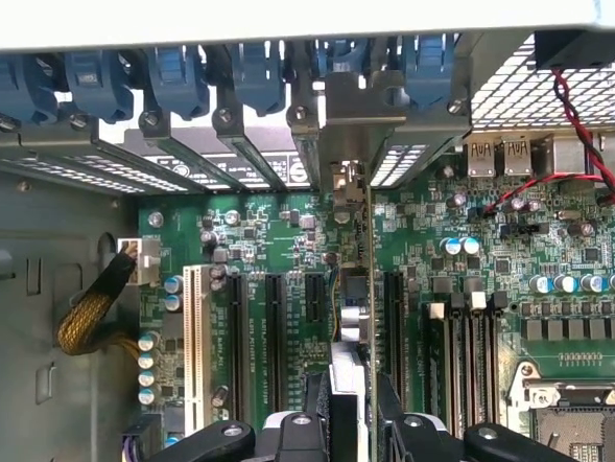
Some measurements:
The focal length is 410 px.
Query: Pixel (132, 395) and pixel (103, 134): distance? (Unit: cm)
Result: 16.2 centimetres
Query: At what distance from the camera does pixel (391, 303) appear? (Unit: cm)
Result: 20.9 centimetres
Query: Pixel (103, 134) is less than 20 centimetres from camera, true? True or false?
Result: True
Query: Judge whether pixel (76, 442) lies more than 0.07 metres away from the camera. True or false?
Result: True
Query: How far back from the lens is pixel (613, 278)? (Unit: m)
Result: 0.206 metres
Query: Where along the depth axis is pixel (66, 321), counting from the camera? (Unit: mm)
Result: 154 millimetres
